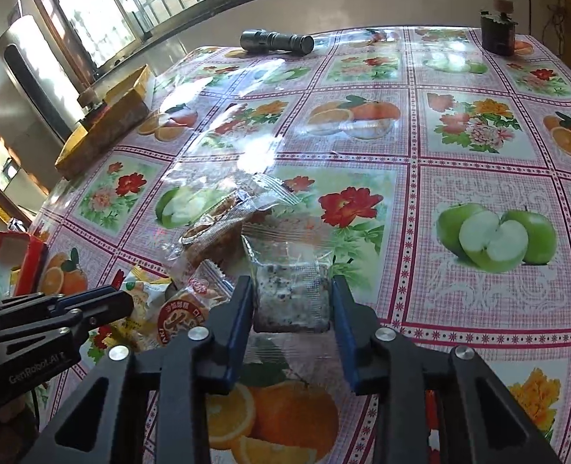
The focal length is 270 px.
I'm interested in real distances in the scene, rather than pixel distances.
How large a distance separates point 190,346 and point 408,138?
0.20 meters

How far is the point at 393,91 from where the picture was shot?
234 millimetres

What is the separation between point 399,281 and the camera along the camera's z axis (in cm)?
13.4

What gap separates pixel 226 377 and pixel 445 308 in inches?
4.33

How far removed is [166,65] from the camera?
118.4 cm

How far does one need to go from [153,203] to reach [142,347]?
15.0 cm

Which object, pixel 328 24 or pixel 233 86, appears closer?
pixel 233 86

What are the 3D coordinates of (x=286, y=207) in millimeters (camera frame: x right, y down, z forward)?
(1, -17, 189)

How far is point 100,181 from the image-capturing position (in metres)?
0.27

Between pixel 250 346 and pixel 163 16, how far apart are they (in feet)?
6.02

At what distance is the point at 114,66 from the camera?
125.4 cm

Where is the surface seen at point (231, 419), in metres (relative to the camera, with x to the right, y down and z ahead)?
(-0.030, 0.102, 0.119)

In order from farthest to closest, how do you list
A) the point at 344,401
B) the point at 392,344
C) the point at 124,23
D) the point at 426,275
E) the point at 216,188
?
the point at 124,23
the point at 216,188
the point at 426,275
the point at 344,401
the point at 392,344

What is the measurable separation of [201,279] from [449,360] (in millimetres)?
131

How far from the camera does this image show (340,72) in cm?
28.9

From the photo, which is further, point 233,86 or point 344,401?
point 233,86

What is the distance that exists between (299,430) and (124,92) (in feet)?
2.20

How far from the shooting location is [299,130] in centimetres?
23.7

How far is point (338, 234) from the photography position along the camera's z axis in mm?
164

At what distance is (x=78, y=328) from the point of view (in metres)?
0.10

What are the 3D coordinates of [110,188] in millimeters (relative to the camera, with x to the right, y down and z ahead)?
(-205, -49, 266)

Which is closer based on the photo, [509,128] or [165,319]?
[165,319]

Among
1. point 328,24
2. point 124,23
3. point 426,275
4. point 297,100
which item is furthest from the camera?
point 124,23
